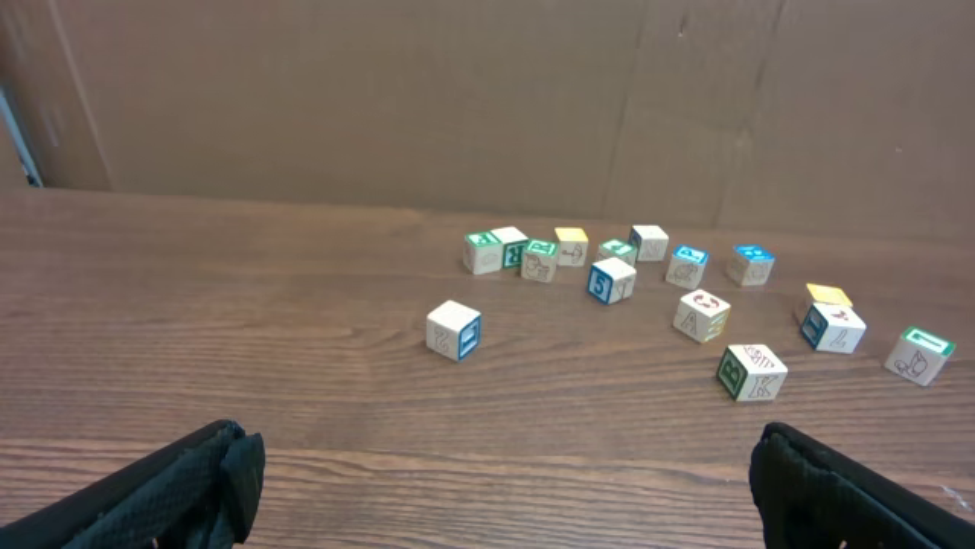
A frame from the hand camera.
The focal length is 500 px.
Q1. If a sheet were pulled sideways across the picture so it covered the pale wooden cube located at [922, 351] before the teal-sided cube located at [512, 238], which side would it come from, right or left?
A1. right

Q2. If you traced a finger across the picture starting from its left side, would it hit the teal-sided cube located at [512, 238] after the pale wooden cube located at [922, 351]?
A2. no

